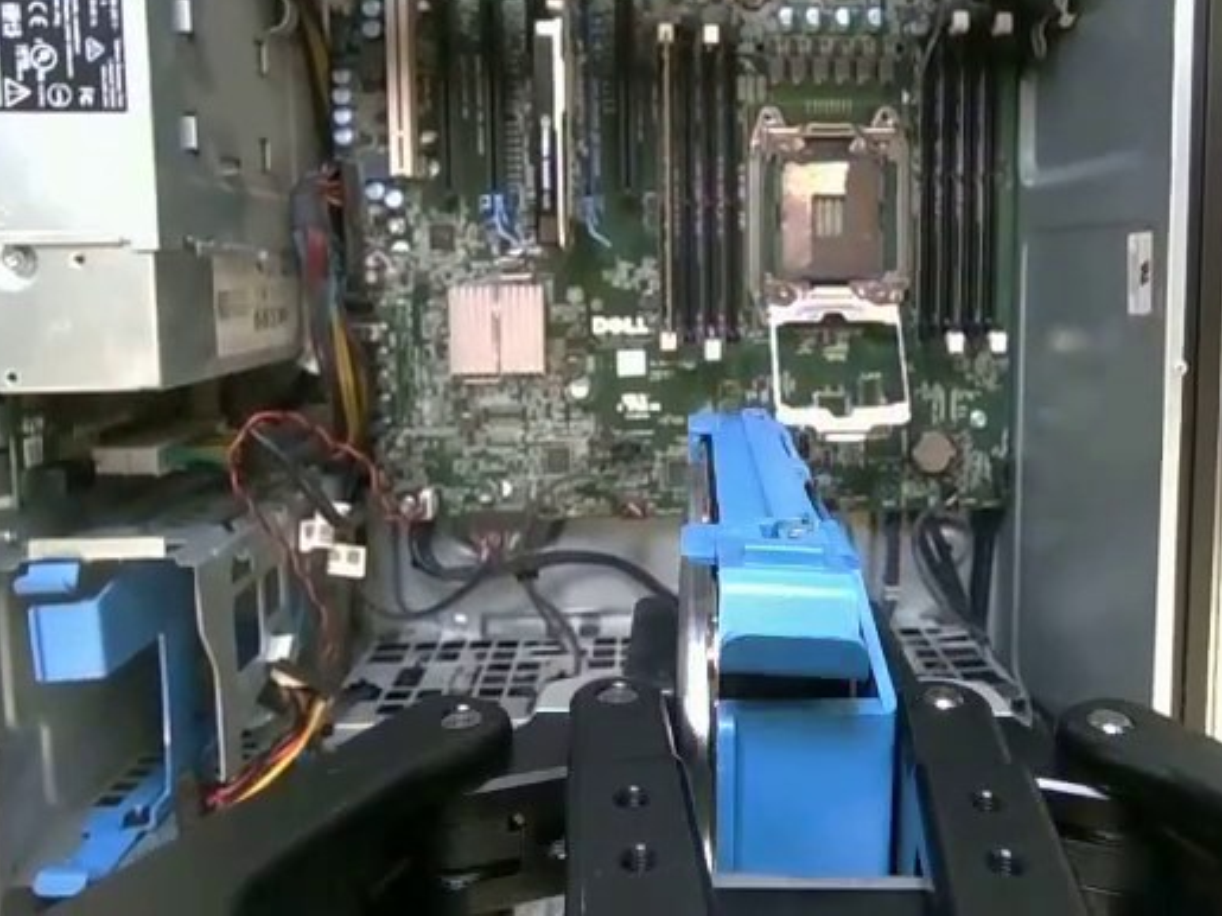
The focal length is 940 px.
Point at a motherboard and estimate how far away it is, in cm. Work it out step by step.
Pixel: (675, 167)
Endpoints: (349, 207), (1013, 184)
Size in the image = sqrt((1013 - 349)^2 + (207 - 184)^2) = 664 px
True size: about 30.8 cm
Depth = focal length * true size / size in the image = 940 * 30.8 / 664 = 43.6 cm
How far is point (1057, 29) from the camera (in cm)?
41.0
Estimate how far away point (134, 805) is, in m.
0.349
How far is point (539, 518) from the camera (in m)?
0.451
